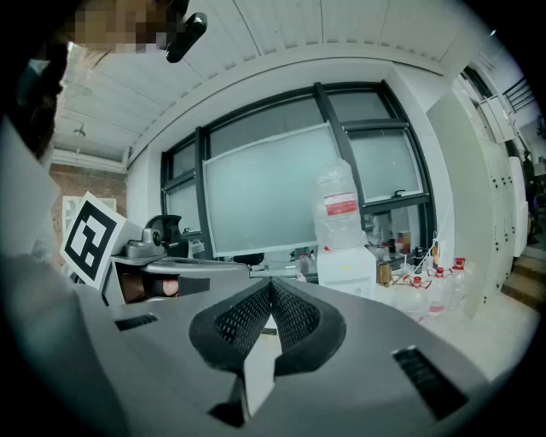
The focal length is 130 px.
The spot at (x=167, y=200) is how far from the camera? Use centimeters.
The depth is 179.1cm.

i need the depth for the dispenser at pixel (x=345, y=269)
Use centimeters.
56.1cm or so.

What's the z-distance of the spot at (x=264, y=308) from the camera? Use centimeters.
Depth: 9.2cm.

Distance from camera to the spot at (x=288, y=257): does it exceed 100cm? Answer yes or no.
yes

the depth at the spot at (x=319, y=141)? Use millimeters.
1219mm.

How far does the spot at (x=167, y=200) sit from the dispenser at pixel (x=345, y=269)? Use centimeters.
251.6cm

